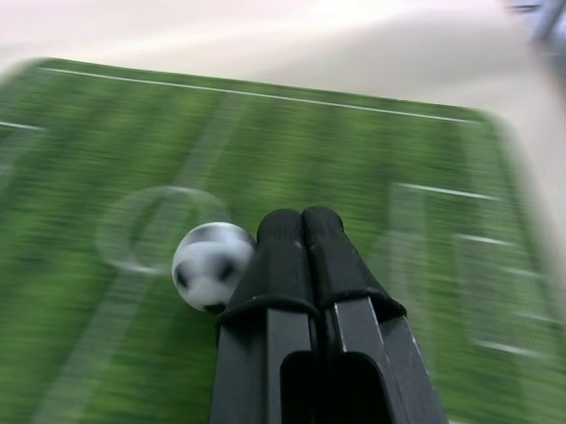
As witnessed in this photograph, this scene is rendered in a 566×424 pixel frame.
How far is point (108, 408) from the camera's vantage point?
90 mm

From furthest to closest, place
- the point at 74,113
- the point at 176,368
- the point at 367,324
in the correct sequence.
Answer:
the point at 74,113, the point at 176,368, the point at 367,324

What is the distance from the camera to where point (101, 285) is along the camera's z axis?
112 mm

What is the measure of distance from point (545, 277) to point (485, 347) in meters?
0.034

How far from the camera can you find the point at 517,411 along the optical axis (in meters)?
0.092

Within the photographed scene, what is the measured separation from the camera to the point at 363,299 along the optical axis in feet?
0.220

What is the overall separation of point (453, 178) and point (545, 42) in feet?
0.521

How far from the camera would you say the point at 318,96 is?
18.4 centimetres

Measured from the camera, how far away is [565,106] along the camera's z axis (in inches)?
7.31

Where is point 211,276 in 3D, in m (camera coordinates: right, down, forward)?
(-0.017, 0.016, 0.095)

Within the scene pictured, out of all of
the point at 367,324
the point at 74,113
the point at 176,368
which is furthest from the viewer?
the point at 74,113

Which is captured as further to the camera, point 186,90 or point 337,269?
point 186,90

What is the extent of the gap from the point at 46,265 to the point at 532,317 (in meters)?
0.143

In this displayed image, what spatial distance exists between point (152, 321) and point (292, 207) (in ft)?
0.192

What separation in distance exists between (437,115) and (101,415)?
168 millimetres

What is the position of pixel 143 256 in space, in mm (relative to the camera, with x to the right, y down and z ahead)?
(-43, 14, 119)

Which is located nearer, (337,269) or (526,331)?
(337,269)

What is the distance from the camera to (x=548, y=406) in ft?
0.308

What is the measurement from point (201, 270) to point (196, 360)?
0.023 m

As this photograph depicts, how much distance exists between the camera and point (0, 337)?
0.102 m

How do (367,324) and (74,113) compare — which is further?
(74,113)

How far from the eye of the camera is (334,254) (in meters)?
0.077

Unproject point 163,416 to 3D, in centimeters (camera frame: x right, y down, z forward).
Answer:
(-2.8, 4.8, 8.9)
